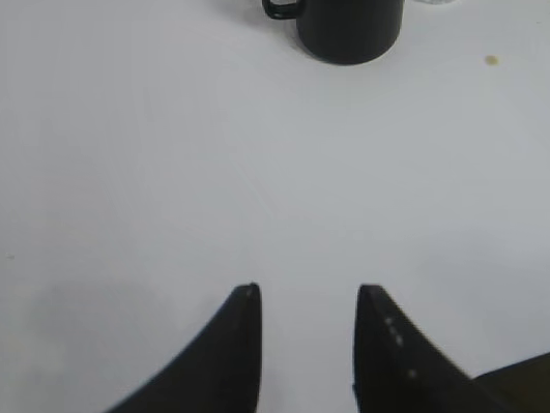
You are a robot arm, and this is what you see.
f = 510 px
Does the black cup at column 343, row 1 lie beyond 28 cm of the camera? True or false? True.
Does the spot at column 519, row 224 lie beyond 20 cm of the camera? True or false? True.
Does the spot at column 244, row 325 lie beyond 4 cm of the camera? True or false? True.
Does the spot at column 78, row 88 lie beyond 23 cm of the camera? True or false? True.
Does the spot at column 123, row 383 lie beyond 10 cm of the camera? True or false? True.
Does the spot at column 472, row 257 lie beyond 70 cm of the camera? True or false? False.
